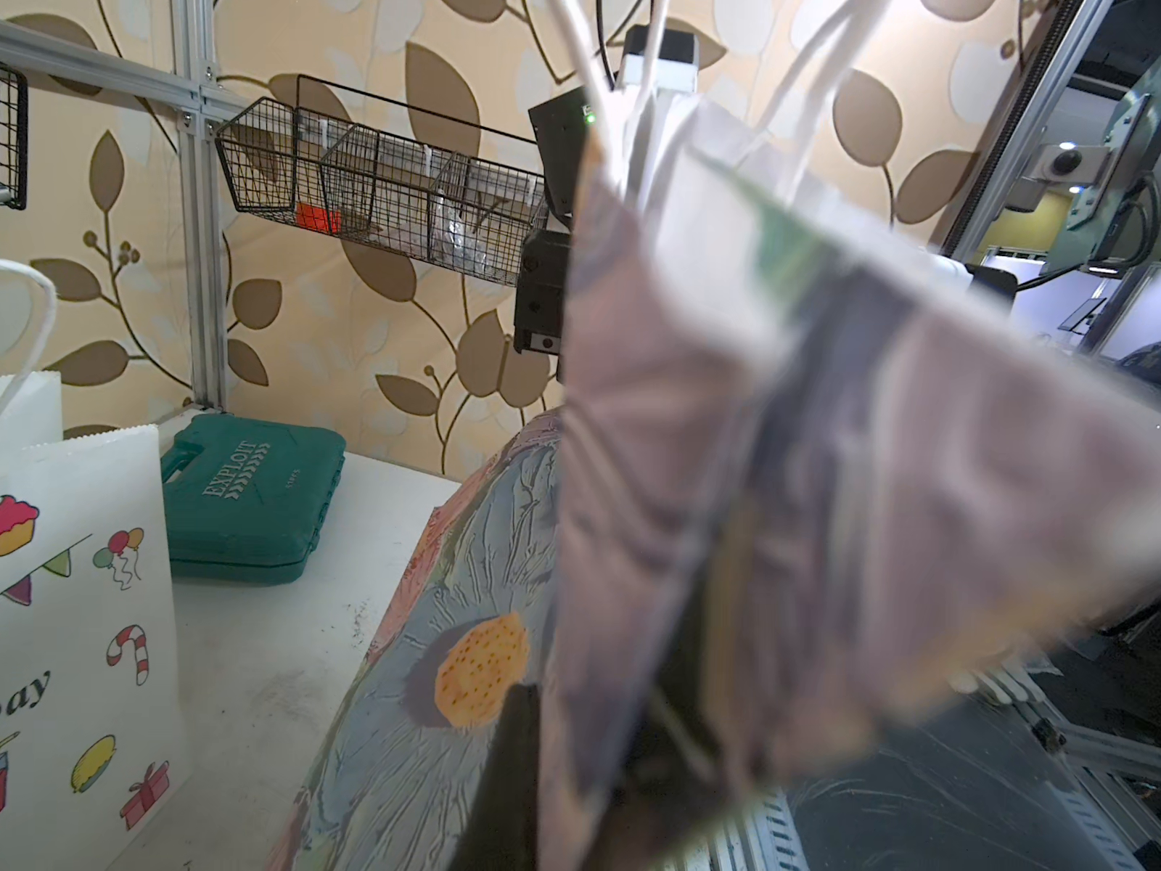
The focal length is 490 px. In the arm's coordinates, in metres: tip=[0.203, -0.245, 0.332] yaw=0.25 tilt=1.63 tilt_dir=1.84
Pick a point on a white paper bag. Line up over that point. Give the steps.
White paper bag: at (19, 733)
Where the gripper would land: below the picture
Error right in the picture ≈ -0.213 m
Error up in the picture ≈ 0.087 m
Picture right, in the arm's axes = (cos(yaw), sin(yaw)) = (cos(0.25), sin(0.25)) = (0.969, 0.247)
Picture up, in the arm's axes = (-sin(yaw), cos(yaw)) = (-0.247, 0.969)
Move = error right × picture right + error up × picture up = -0.213 × (0.969, 0.247) + 0.087 × (-0.247, 0.969) = (-0.228, 0.032) m
Target = tip + move = (0.203, -0.245) + (-0.228, 0.032) = (-0.025, -0.213) m
Distance to move = √((-0.228)² + 0.032²) = 0.230 m
Lined up already (within 0.02 m)? 0.230 ≥ 0.02, so no
